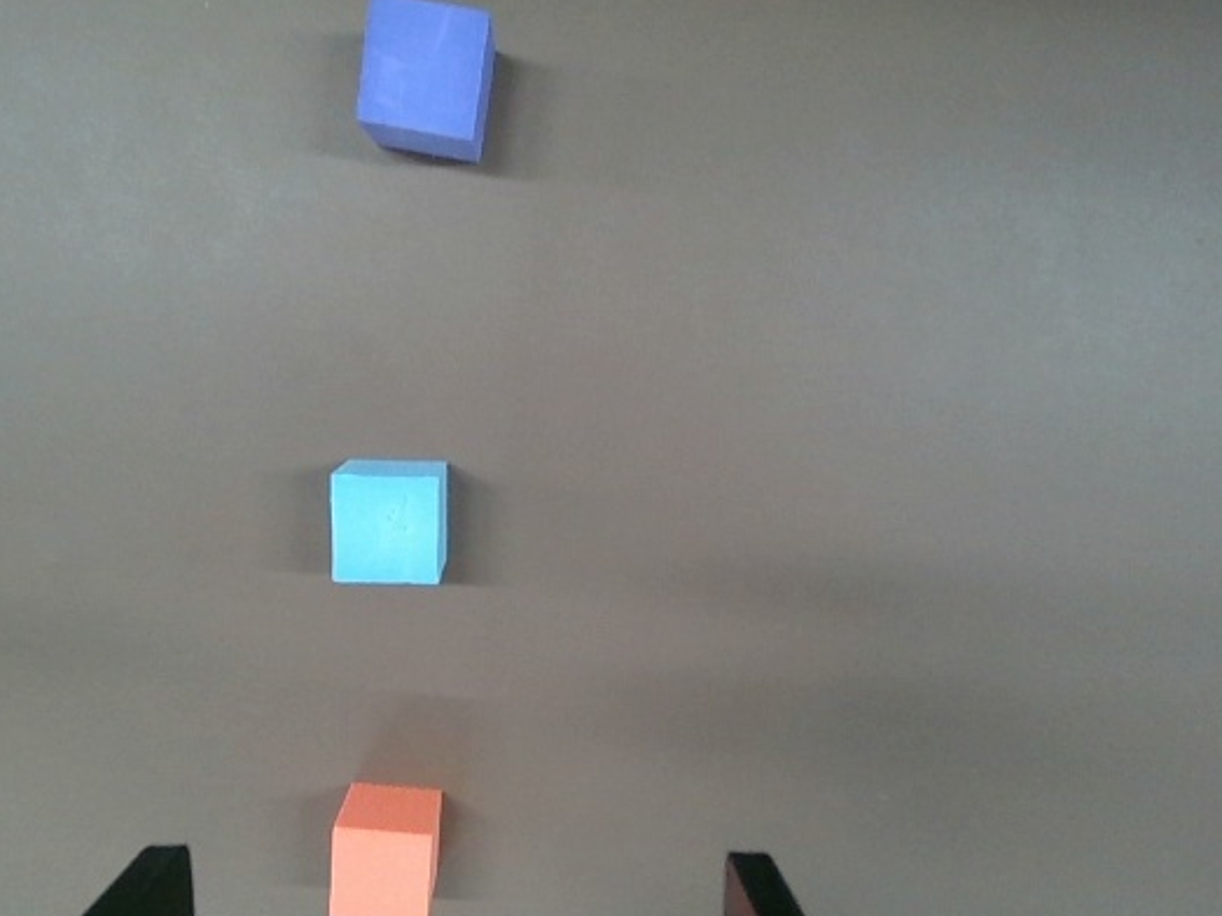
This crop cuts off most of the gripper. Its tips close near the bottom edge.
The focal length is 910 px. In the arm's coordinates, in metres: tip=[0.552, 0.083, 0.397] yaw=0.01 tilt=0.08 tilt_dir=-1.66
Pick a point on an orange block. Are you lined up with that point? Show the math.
Orange block: pixel (384, 877)
Where the gripper would land: (508, 513)
Error right in the picture ≈ -0.077 m
Error up in the picture ≈ -0.216 m
Picture right, in the arm's axes = (cos(yaw), sin(yaw)) = (cos(0.01), sin(0.01)) = (1.000, 0.010)
Picture up, in the arm's axes = (-sin(yaw), cos(yaw)) = (-0.010, 1.000)
Move = error right · picture right + error up · picture up = -0.077 · (1.000, 0.010) + (-0.216) · (-0.010, 1.000) = (-0.075, -0.217) m
Target = tip + move = (0.552, 0.083) + (-0.075, -0.217) = (0.477, -0.134) m
Length of the move = √((-0.075)² + (-0.217)²) = 0.230 m
Lined up (within 0.02 m)? 0.230 ≥ 0.02, so no
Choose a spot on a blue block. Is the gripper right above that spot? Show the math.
Blue block: pixel (431, 50)
Where the gripper would land: (508, 513)
Error right in the picture ≈ -0.034 m
Error up in the picture ≈ 0.243 m
Picture right, in the arm's axes = (cos(yaw), sin(yaw)) = (cos(0.01), sin(0.01)) = (1.000, 0.010)
Picture up, in the arm's axes = (-sin(yaw), cos(yaw)) = (-0.010, 1.000)
Move = error right · picture right + error up · picture up = -0.034 · (1.000, 0.010) + 0.243 · (-0.010, 1.000) = (-0.036, 0.243) m
Target = tip + move = (0.552, 0.083) + (-0.036, 0.243) = (0.516, 0.326) m
Length of the move = √((-0.036)² + 0.243²) = 0.246 m
Lined up (within 0.02 m)? 0.246 ≥ 0.02, so no
